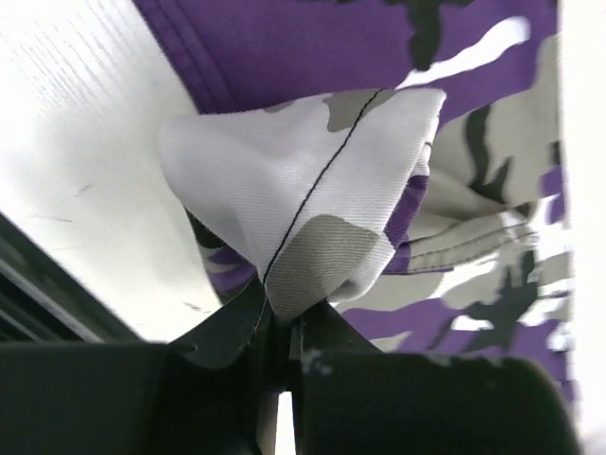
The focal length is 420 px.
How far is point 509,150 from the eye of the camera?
0.810 feet

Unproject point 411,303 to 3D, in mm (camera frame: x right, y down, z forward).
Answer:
(74, 51, 284)

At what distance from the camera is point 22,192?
7.04 inches

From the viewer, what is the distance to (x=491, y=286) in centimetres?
30.3

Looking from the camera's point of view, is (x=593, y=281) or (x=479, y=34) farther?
(x=593, y=281)

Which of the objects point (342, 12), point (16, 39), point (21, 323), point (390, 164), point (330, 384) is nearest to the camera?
point (330, 384)

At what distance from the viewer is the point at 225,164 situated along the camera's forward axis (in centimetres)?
13.2

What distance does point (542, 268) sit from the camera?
0.313 meters

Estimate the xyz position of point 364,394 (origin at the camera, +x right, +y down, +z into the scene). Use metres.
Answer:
(0.005, 0.012, 0.031)

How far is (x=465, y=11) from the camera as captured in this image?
0.632 ft

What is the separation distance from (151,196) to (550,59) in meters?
0.221

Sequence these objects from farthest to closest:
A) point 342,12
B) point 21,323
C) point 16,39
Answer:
point 21,323
point 342,12
point 16,39

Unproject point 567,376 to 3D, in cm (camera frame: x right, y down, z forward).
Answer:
(27.2, 15.3, 42.4)

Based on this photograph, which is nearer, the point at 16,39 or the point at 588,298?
the point at 16,39

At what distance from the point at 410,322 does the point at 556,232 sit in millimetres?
124

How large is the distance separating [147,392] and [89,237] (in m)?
0.191

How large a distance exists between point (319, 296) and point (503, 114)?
0.185 meters

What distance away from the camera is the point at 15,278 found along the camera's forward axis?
19.9 cm

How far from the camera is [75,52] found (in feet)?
0.517

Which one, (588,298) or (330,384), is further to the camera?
(588,298)

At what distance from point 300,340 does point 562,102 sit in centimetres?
24.1

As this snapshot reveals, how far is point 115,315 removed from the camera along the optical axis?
0.746ft

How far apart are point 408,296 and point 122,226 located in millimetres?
183
